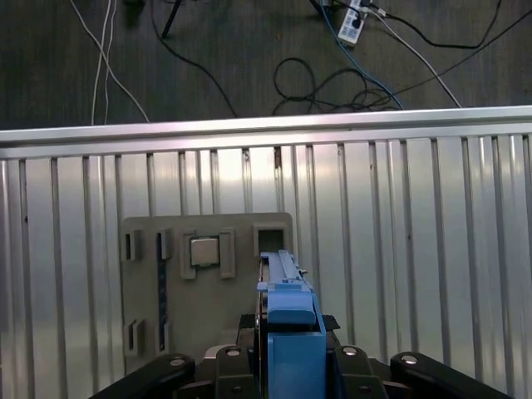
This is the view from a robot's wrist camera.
**To move the fixture at 150,283 away from the middle of the image, do I slide it left or right?
Options: right | left**
left

**If the camera swivels sideways, in which direction, left or right, is the fixture at 150,283 lost before it is ever centred?
Options: left | right**
right

